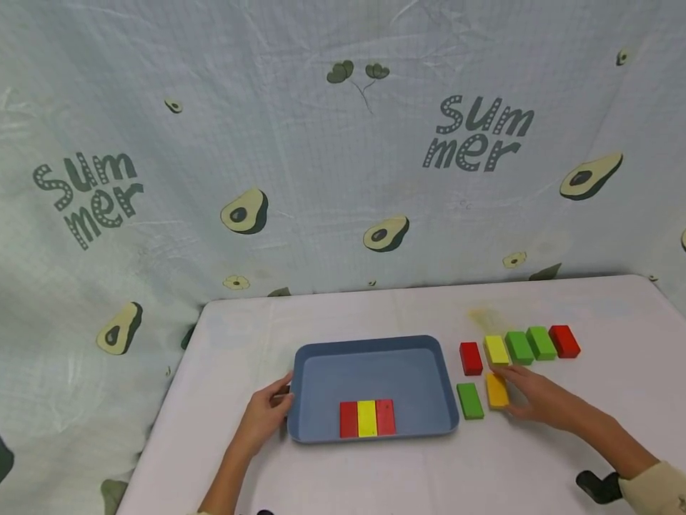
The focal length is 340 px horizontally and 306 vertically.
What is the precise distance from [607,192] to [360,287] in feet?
1.721

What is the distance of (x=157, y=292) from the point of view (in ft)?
2.129

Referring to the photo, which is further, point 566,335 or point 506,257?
point 506,257

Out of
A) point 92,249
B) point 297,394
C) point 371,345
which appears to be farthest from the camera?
point 371,345

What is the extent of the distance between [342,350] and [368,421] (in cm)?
15.5

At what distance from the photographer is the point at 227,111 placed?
49.0 cm

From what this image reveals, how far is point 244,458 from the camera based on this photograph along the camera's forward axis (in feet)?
1.533

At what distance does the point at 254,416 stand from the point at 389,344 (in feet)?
0.930

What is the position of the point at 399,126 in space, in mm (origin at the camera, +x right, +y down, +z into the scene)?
(87, -224, 526)

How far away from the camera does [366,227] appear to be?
0.669 meters

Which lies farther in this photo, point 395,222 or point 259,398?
point 395,222

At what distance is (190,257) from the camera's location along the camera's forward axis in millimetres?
684

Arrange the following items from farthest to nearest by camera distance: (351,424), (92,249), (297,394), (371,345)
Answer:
1. (371,345)
2. (297,394)
3. (351,424)
4. (92,249)

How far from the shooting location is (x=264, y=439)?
500mm

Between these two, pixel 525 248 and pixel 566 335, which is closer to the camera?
pixel 566 335

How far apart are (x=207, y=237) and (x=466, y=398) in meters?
0.558

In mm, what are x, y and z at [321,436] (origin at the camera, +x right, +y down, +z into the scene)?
(-34, 316, 546)

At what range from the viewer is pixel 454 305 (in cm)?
73.0

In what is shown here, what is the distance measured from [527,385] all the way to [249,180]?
0.556 metres

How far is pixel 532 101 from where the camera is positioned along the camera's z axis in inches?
19.70

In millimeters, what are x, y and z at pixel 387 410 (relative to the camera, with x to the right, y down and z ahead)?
(74, 280, 562)

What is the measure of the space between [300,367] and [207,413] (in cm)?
17.6

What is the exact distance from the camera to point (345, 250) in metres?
0.704
